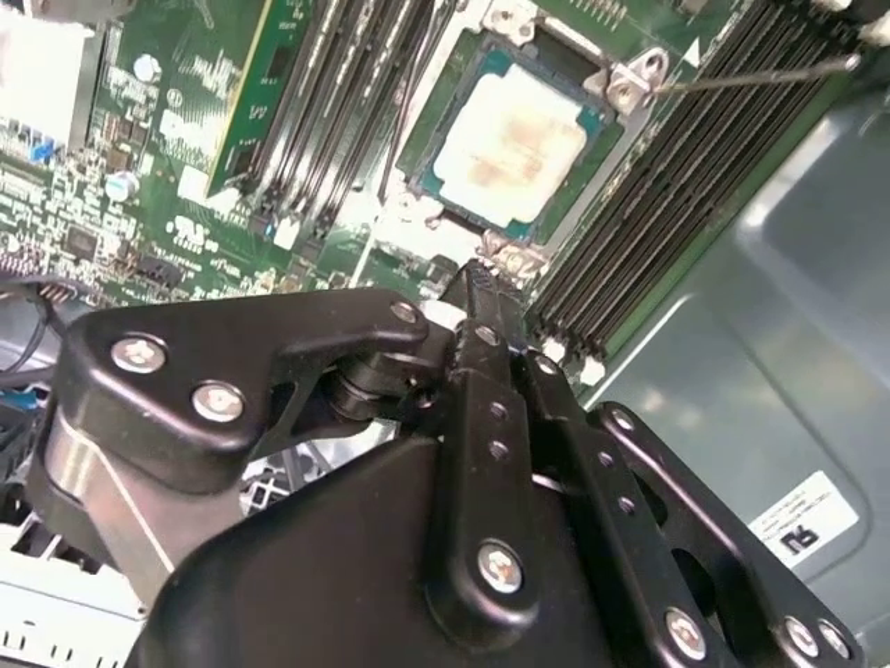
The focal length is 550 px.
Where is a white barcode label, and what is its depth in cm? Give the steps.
Position in the image: (814, 514)
Edges: (785, 497), (823, 546)
Size in the image = √((823 − 785)² + (546 − 497)²) = 62 px
Actual size ≈ 1.5 cm
Depth = focal length × actual size ÷ size in the image = 550 × 1.5 ÷ 62 = 13.3 cm
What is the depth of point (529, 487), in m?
0.08
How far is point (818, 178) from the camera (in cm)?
18.8
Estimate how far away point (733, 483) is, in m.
0.17
